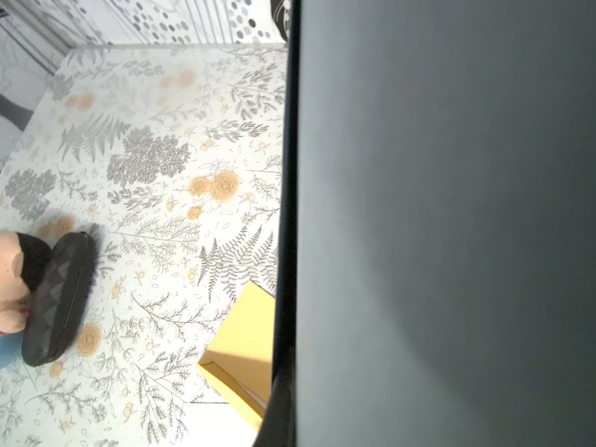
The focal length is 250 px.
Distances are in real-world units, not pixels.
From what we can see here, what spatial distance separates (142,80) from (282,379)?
560 mm

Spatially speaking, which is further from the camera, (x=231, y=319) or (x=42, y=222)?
(x=42, y=222)

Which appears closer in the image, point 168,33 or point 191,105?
point 191,105

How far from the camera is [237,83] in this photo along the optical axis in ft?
1.34

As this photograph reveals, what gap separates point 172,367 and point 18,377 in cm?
23.9

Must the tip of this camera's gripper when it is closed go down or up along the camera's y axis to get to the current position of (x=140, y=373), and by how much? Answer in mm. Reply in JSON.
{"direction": "down", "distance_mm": 122}

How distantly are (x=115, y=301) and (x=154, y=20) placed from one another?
1.549ft

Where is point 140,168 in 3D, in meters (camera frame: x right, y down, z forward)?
(-0.254, -0.082, 0.400)

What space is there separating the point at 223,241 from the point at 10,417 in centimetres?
35.4

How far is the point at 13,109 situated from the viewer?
514 mm

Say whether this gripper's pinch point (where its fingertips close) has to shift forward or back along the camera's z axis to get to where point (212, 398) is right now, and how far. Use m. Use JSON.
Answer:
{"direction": "forward", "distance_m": 0.187}

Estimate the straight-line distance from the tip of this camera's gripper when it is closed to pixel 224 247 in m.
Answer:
0.26

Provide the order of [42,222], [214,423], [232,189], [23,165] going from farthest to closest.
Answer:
[23,165] → [42,222] → [232,189] → [214,423]

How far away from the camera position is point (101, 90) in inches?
18.81

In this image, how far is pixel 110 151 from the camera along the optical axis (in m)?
0.43

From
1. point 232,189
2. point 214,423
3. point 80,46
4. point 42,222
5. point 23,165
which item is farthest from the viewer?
point 80,46

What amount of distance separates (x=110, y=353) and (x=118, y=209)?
0.19m

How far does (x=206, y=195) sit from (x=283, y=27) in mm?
291

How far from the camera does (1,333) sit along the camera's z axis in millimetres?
311

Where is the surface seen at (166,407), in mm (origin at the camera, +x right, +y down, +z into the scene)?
(-154, 200, 290)

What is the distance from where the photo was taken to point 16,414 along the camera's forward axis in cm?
32.5

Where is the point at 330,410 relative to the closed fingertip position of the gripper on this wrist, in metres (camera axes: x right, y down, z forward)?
(0.008, -0.012, -0.040)

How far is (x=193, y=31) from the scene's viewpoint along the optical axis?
1.532 feet

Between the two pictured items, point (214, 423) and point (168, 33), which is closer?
point (214, 423)

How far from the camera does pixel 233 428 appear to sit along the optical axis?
0.882 ft

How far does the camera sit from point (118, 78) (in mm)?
478

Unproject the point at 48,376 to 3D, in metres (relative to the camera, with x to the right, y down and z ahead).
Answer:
(-0.335, 0.191, 0.331)
